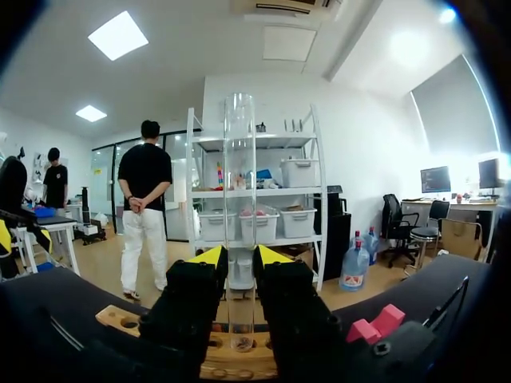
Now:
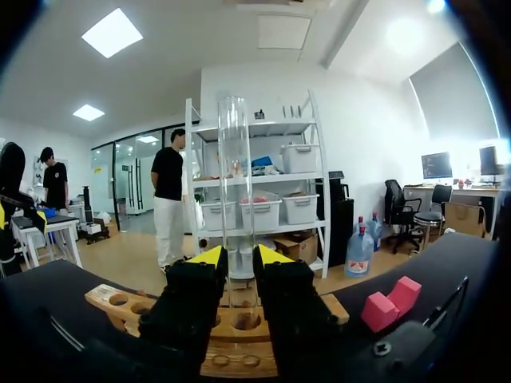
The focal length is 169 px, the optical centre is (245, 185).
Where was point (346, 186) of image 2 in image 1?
[344, 200]
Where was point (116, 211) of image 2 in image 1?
[113, 213]
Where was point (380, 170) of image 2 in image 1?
[379, 184]
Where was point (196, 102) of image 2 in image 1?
[199, 110]
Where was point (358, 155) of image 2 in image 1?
[357, 170]
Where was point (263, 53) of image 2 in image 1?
[268, 64]
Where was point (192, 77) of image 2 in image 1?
[196, 85]
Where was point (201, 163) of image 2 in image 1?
[201, 172]
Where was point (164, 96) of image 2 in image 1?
[167, 102]
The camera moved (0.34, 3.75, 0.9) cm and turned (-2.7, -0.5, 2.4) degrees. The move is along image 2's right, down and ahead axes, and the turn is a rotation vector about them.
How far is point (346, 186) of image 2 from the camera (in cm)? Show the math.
In image 1: (344, 200)
Lens distortion: too large to triangulate
Depth by eye ≈ 159.3 cm
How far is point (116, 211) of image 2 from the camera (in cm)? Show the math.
In image 1: (113, 213)
Lens distortion: too large to triangulate
Depth by eye ≈ 329.9 cm
